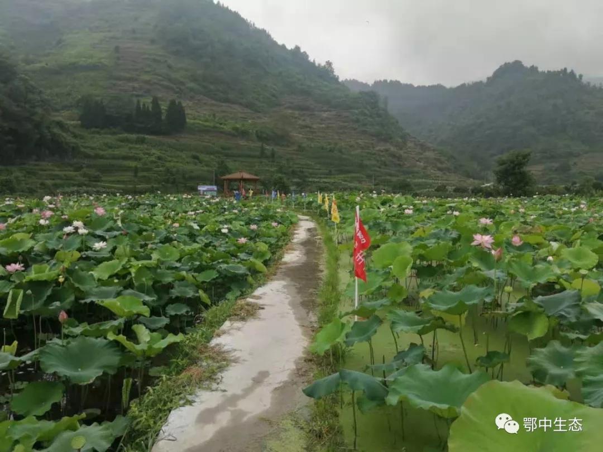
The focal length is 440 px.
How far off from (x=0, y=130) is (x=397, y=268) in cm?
3257

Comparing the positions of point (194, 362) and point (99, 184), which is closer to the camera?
point (194, 362)

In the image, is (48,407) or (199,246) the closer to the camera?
(48,407)

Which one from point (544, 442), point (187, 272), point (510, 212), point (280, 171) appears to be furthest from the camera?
point (280, 171)

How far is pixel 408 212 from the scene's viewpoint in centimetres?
814

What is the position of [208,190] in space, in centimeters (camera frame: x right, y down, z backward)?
(-518, -201, -2452)

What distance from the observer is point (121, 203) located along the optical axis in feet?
43.7

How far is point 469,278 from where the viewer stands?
308 cm

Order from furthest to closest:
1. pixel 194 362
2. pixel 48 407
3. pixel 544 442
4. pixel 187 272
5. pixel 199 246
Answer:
pixel 199 246 → pixel 187 272 → pixel 194 362 → pixel 48 407 → pixel 544 442

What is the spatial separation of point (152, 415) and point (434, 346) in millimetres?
1824

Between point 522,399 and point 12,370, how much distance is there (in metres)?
2.85

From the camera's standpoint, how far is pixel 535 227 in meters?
6.02

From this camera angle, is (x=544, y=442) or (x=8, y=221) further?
(x=8, y=221)

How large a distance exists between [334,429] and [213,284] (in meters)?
3.16

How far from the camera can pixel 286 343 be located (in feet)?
11.3

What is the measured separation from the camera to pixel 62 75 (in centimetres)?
6919

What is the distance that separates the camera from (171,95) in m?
70.3

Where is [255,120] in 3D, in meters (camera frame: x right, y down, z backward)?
(-7.10, -16.51, -68.69)

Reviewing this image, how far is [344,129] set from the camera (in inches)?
2837

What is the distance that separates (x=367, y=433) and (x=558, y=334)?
1.60 m

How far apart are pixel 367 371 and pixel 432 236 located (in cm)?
261

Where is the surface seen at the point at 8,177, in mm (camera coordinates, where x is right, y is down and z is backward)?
(-14848, -2444, -22281)

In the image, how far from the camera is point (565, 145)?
236ft
